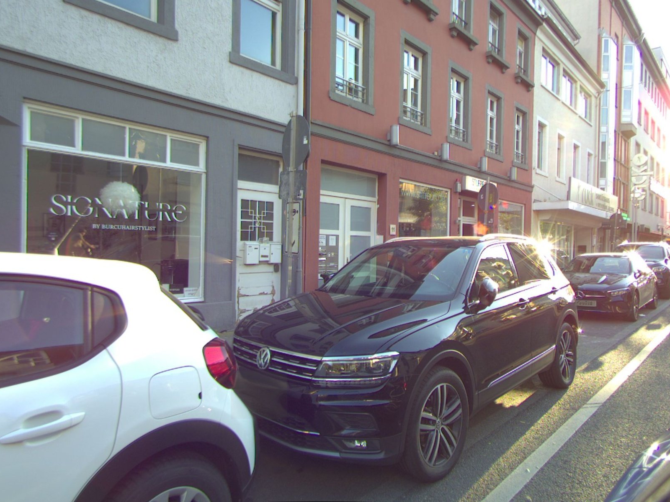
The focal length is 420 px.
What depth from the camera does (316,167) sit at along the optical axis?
26.6 ft

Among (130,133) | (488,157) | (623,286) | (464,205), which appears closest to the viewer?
(130,133)

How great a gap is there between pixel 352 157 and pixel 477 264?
18.6 feet

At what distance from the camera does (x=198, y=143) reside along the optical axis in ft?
21.6

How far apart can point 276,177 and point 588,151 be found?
1994 centimetres

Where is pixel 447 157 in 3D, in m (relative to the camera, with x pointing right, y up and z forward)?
(3.02, 2.43, 11.35)

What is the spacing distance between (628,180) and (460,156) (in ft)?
75.5

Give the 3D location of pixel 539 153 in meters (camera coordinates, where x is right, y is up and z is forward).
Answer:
(8.56, 3.93, 17.66)

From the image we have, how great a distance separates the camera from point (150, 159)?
595 cm

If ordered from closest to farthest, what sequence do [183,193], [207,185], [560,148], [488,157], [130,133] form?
[130,133] < [207,185] < [183,193] < [488,157] < [560,148]

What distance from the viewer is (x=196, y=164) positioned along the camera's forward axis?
21.3ft

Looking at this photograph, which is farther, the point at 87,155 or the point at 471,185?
the point at 471,185

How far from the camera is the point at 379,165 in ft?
31.2

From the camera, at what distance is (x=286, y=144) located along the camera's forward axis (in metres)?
4.99

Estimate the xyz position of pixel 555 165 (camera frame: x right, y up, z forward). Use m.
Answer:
(9.42, 3.53, 18.11)

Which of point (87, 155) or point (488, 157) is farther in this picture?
point (488, 157)

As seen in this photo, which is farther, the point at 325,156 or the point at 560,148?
the point at 560,148

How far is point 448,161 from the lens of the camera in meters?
11.6

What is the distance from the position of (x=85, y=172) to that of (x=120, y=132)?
5.11 metres

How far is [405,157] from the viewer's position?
1031 cm

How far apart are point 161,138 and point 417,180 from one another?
259 inches

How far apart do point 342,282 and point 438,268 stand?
185 centimetres

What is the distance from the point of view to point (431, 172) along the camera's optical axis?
1112 centimetres
